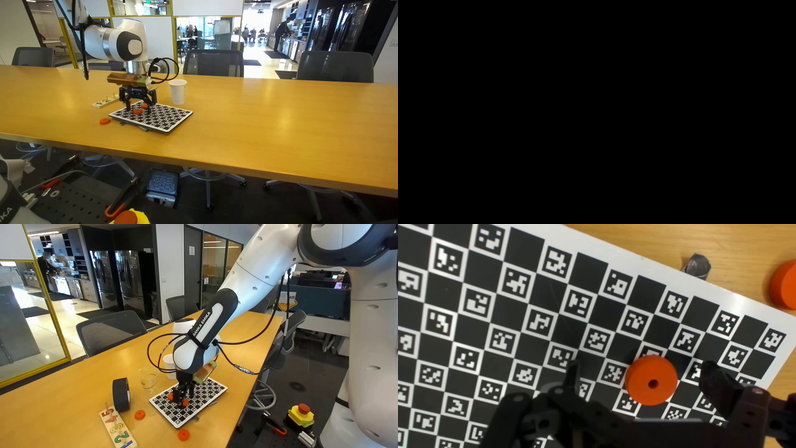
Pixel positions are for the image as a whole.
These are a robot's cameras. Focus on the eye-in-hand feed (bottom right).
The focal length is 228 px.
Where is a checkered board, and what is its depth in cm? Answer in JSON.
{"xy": [572, 305], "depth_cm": 14.8}
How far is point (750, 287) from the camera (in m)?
0.173
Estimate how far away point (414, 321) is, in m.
0.145
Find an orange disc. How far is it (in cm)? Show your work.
Pixel: (643, 378)
Opposite edges: (630, 397), (671, 363)
Size in pixels = sqrt((671 - 630)^2 + (397 - 363)^2) = 53 px
Actual size: about 3.7 cm
Distance = focal length * actual size / size in pixels = 228 * 3.7 / 53 = 15.9 cm
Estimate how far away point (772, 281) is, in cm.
17.0
